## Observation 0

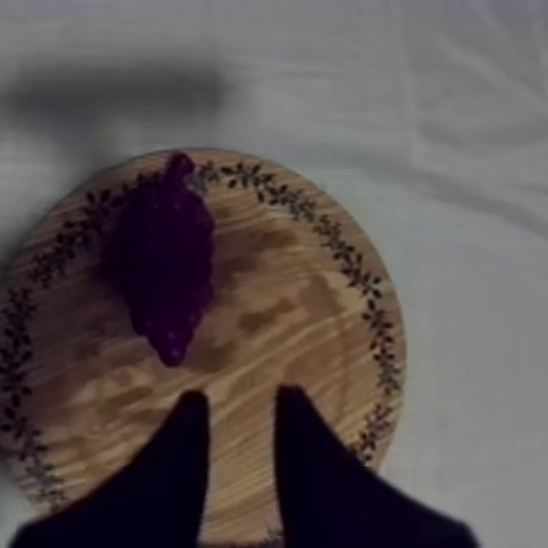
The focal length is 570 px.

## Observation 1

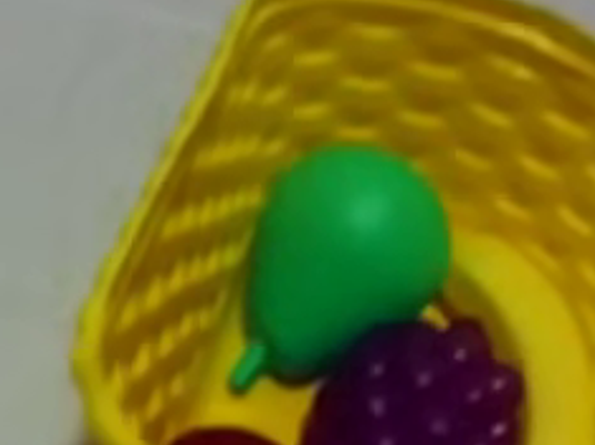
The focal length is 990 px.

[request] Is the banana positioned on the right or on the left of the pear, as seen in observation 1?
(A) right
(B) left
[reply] A
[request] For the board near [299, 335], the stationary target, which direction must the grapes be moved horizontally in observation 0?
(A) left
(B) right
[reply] B
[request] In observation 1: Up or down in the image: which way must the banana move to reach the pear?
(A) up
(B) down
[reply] A
